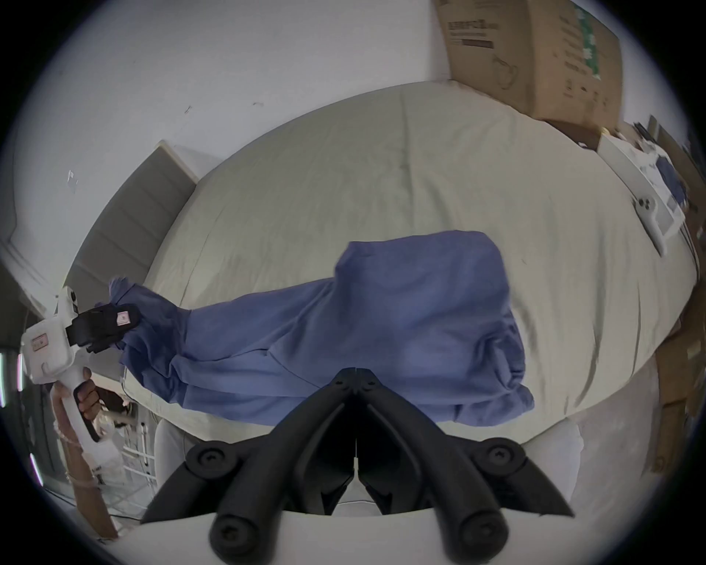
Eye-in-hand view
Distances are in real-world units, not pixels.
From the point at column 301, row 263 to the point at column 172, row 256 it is 0.581 metres.
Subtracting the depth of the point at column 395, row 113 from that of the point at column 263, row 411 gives -0.250 metres.
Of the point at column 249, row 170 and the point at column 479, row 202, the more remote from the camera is the point at column 249, row 170.
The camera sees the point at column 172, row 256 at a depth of 0.522 metres.
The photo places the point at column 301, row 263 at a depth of 0.285 metres.
